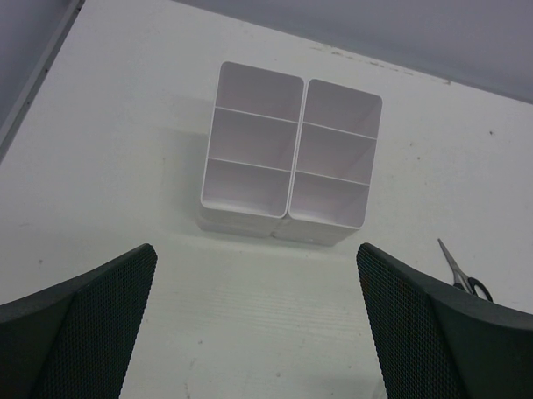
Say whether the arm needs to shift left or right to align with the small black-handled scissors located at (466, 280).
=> That's right.
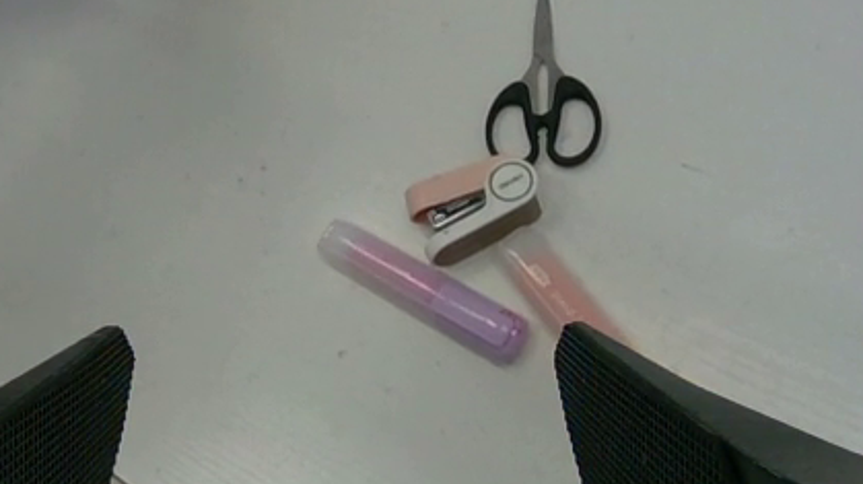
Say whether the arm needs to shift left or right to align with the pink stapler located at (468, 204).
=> That's right.
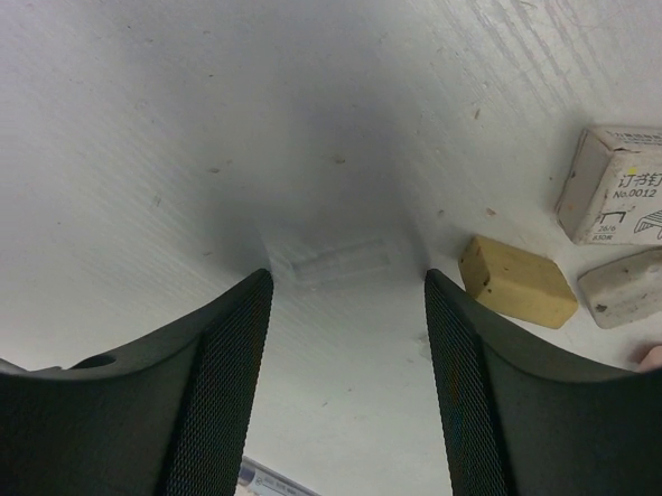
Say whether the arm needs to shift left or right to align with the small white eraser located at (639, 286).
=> That's right.
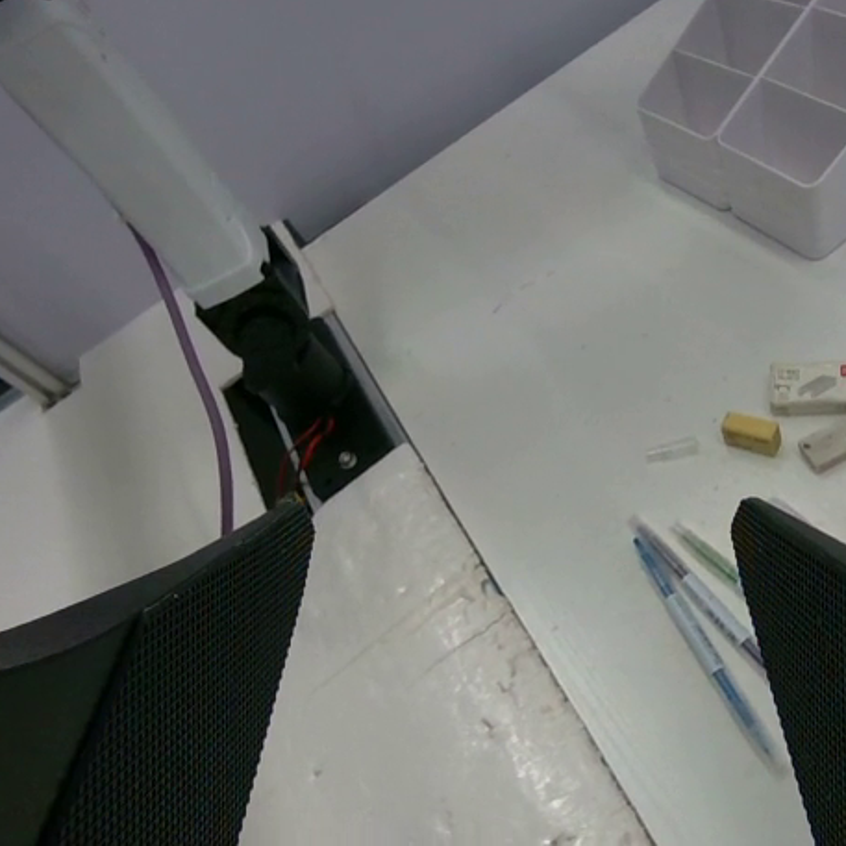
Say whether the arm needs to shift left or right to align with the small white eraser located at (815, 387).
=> That's right.
